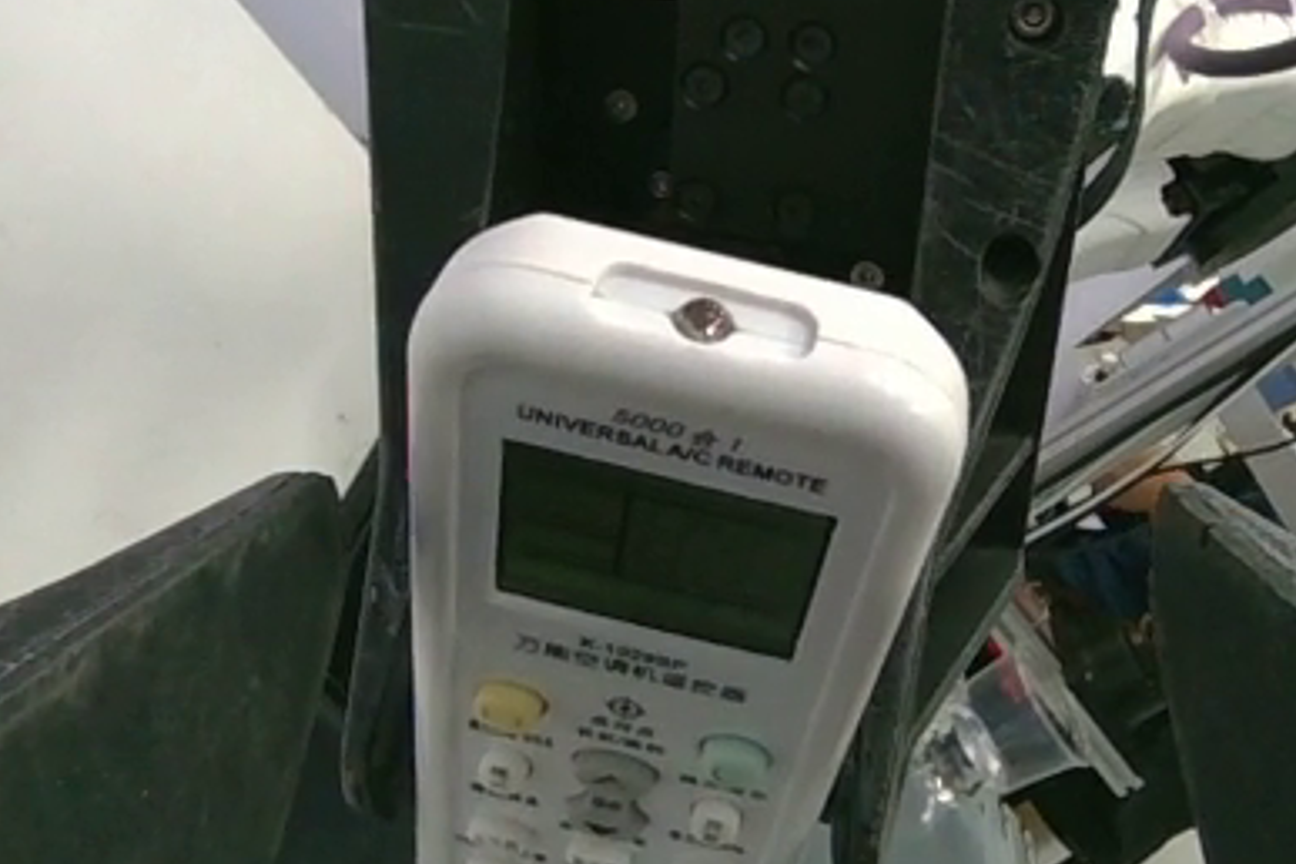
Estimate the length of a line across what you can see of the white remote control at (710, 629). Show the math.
Physical size ≈ 4.6 cm
Edge pixels: (412, 558), (874, 669)
Size in the image = sqrt((874 - 412)^2 + (669 - 558)^2) = 475 px
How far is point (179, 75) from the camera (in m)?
0.622
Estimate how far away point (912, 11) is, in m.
0.204
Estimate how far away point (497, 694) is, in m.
0.153
